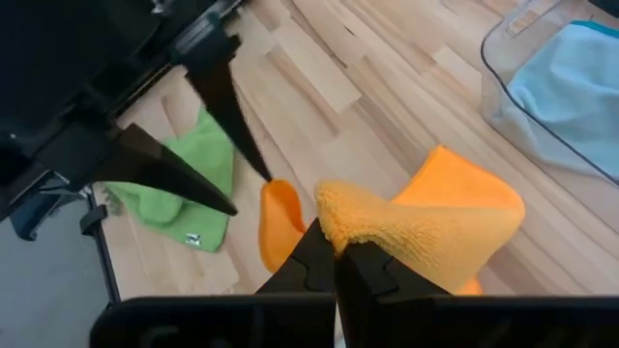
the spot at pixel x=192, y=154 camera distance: 16 inches
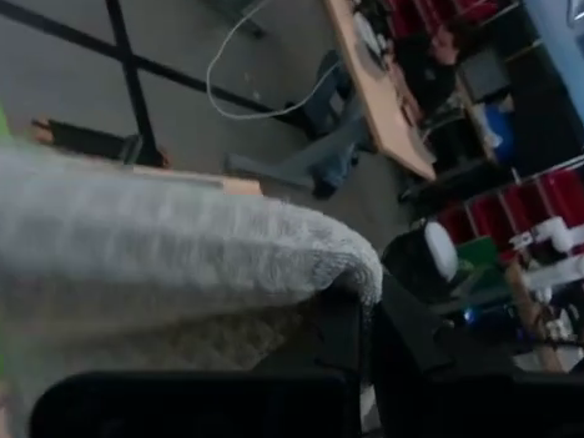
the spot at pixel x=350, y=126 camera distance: 82 inches
